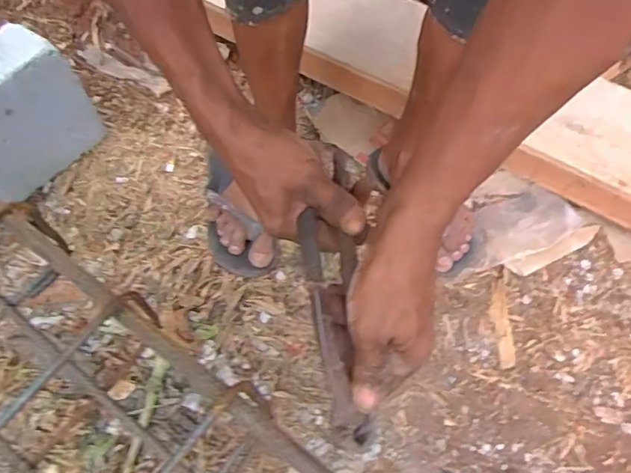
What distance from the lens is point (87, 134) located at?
31.73 inches

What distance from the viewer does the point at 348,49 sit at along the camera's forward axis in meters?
0.85

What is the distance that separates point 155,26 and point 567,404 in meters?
0.63

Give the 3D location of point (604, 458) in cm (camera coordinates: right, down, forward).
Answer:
(35.0, 26.9, 61.1)

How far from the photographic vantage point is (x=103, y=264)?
0.73 meters

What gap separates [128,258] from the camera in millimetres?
743

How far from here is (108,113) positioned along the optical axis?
2.845 ft

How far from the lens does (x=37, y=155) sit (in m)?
0.73

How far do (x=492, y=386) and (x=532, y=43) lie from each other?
0.52 metres

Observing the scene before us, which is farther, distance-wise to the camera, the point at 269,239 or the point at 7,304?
the point at 269,239

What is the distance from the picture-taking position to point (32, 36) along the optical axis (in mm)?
684

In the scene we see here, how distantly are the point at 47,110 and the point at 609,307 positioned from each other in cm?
84.1

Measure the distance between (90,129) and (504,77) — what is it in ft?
2.37

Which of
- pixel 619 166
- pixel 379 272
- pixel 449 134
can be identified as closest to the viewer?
pixel 449 134

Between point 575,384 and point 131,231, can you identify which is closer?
point 575,384

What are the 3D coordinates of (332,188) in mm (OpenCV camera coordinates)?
(12, -33, 351)

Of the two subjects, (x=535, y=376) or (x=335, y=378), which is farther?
(x=535, y=376)

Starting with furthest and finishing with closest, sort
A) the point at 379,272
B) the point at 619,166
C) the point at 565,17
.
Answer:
1. the point at 619,166
2. the point at 379,272
3. the point at 565,17

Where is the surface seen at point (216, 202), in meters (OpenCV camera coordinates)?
(-0.143, -0.049, 0.729)

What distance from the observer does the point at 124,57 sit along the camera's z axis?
3.070 feet

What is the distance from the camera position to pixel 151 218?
0.78m

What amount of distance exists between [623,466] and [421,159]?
0.54 metres

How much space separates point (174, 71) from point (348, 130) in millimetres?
542
